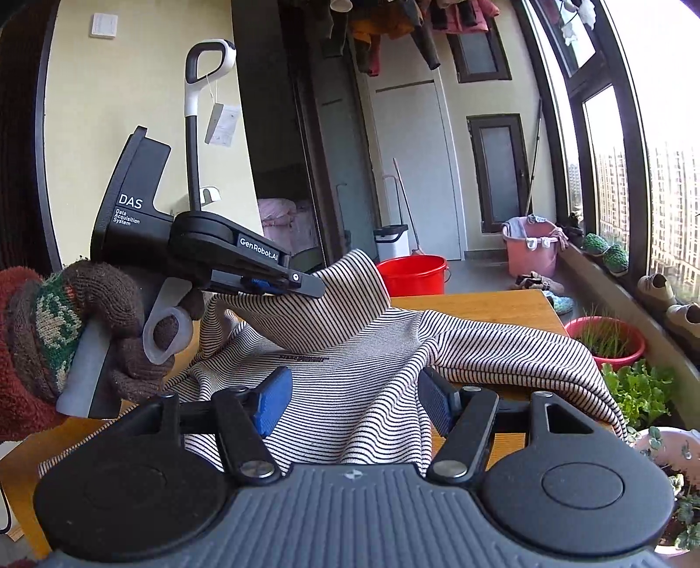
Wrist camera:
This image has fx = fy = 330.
the depth at the black-and-white striped sweater at (350, 350) in m?
0.34 m
Looking at this photo, what's the depth of the wooden table at (481, 306) in m?
0.41 m
Pixel (348, 192) is how far from the camera in m?
2.53 m
I'm wondering how far pixel (348, 192) is from the wooden table at (481, 306). Give it in m.
2.30 m
how far away is pixel (404, 212) from the camera in this shot
Give it in m.
2.50 m
